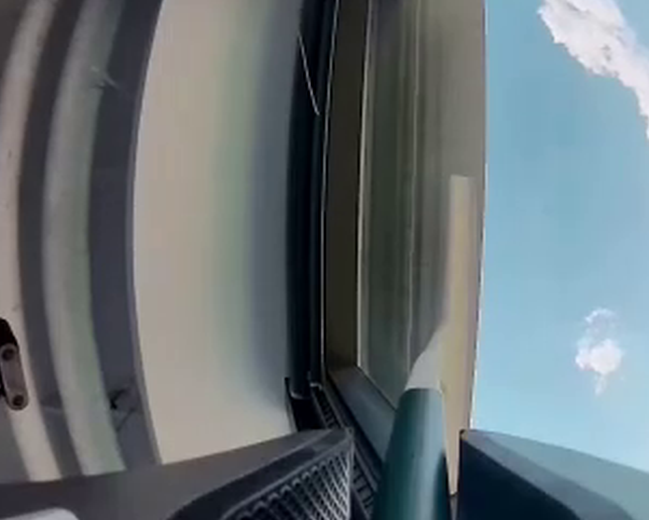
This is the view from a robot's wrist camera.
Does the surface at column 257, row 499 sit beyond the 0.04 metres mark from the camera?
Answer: Yes.
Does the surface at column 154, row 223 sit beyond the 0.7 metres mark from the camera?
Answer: No.
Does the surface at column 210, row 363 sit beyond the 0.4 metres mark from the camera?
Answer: Yes.
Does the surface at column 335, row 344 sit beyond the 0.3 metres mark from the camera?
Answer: Yes.
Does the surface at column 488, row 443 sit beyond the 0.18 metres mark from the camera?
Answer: No.
